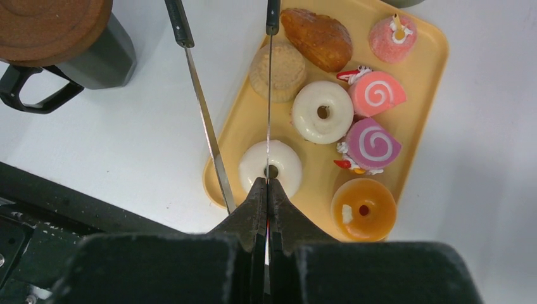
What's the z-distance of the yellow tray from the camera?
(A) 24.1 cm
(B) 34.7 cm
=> (B) 34.7 cm
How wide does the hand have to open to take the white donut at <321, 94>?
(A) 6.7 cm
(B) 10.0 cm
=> (A) 6.7 cm
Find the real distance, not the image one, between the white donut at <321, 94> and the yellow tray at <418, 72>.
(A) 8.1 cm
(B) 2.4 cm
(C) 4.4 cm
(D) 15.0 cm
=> (D) 15.0 cm
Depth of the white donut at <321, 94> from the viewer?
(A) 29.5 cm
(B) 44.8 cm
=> (A) 29.5 cm
